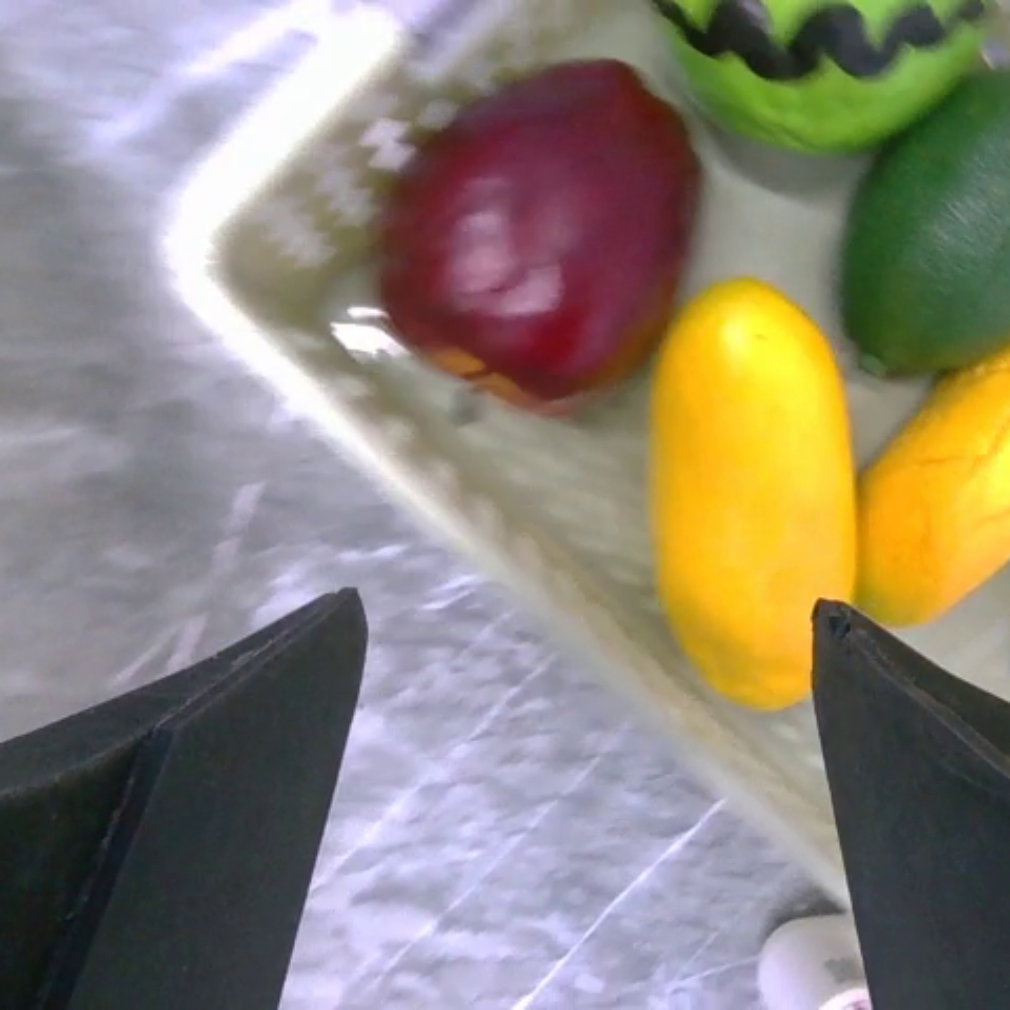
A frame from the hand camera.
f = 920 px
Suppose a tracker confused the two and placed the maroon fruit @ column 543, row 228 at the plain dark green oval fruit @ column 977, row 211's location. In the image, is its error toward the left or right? right
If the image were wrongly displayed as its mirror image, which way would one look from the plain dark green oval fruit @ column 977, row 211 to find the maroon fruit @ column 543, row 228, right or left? right
